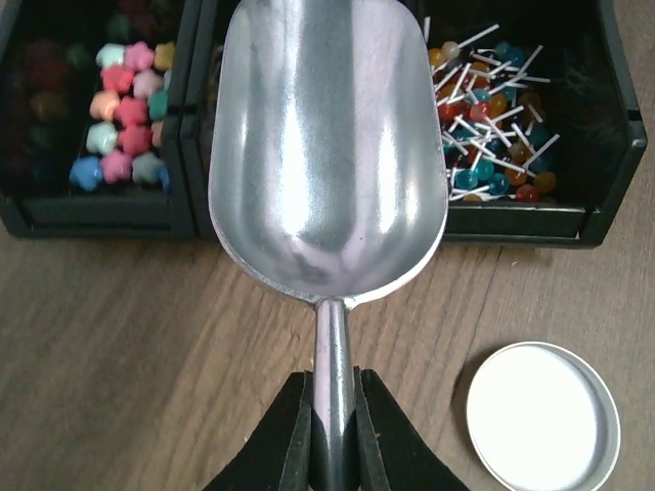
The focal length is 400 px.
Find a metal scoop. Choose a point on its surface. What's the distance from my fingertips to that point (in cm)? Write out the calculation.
Where the fingertips would meet: pixel (334, 395), depth ≈ 9.5 cm
Metal scoop: pixel (329, 188), depth ≈ 10.7 cm
Ahead = object depth - fingertip depth = 10.7 - 9.5 = 1.2 cm
Right of the fingertips ≈ -0.1 cm
Down from the fingertips ≈ -5.1 cm
Total distance = sqrt(ahead^2 + right^2 + down^2) = sqrt(1.2^2 + (-0.1)^2 + (-5.1)^2) = 5.2 cm
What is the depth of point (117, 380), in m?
0.249
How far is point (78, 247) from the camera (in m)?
0.277
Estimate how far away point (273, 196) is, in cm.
10.5
